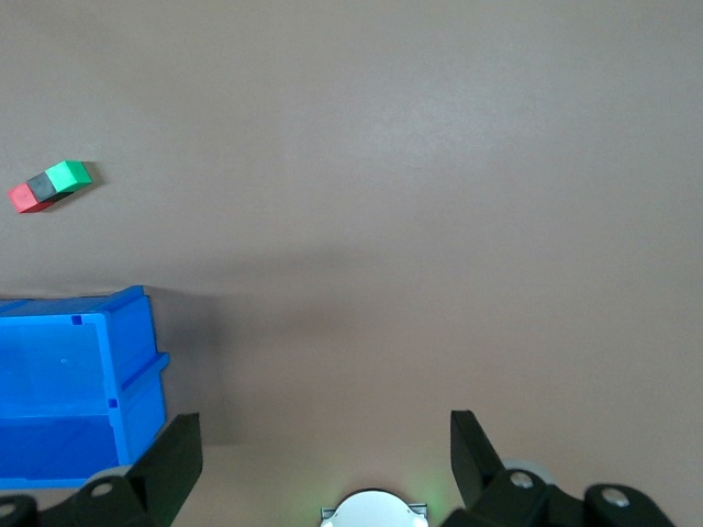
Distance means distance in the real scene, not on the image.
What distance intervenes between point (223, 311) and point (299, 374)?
16.1cm

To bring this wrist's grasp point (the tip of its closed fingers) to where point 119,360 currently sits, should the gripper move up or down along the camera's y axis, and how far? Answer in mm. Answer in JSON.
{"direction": "down", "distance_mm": 69}

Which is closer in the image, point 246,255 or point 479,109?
point 479,109

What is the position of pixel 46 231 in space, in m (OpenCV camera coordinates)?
(-0.485, -0.054, 0.664)

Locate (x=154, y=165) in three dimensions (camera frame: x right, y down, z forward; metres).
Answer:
(-0.302, -0.151, 0.639)

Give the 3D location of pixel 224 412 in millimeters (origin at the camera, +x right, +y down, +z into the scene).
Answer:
(-219, 249, 716)

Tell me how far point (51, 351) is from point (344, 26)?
2.278 ft

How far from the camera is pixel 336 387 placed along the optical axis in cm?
70.0

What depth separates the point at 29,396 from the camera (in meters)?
0.718

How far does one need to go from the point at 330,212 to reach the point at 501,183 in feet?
0.847

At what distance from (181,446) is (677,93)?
75.0cm

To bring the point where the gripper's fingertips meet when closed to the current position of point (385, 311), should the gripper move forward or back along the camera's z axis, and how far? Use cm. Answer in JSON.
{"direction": "forward", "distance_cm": 50.8}

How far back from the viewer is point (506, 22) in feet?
1.918

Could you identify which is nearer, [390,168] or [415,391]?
[390,168]

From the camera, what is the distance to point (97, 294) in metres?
0.682

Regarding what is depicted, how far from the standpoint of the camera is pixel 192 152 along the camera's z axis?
633 millimetres

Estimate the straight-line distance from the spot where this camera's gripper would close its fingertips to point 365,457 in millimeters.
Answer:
622

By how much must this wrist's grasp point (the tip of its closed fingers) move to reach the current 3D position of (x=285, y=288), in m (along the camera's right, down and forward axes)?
(-0.098, -0.024, 0.506)

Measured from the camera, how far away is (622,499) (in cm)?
9.3

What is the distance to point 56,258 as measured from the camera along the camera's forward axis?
26.48 inches

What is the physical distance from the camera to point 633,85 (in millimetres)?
595

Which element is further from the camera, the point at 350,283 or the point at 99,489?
the point at 350,283

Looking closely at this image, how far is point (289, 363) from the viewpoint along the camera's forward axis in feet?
2.279

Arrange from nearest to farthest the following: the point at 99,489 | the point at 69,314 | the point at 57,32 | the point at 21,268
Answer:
1. the point at 99,489
2. the point at 69,314
3. the point at 57,32
4. the point at 21,268

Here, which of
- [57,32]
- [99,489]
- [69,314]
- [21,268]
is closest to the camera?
[99,489]

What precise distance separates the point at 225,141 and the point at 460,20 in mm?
376

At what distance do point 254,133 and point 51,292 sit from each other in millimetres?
424
